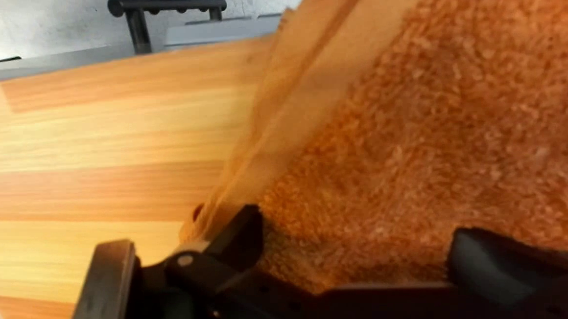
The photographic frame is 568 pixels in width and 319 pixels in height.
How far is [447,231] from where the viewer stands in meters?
0.124

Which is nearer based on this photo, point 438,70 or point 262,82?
point 438,70

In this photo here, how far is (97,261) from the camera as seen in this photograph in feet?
0.334

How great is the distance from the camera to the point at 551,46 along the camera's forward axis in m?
0.099

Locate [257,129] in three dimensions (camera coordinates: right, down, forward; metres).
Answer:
(-0.010, -0.011, 0.129)

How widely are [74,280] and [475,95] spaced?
0.229 m

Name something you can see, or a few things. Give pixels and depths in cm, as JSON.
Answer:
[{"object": "orange cloth", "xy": [440, 136], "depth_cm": 11.3}]

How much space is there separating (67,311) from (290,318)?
0.711 feet

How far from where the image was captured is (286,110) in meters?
0.122

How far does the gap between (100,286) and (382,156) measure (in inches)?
3.54

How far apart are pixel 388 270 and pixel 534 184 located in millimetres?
57

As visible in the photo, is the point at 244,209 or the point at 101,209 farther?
the point at 101,209

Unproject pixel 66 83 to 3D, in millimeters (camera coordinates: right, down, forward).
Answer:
(-93, -32, 157)

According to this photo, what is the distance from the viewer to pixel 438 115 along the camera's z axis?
111 mm

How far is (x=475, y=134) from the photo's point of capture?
4.35 inches

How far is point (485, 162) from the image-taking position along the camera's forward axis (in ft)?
0.368

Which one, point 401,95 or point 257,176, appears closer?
point 401,95

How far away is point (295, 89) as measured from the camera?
0.120 metres
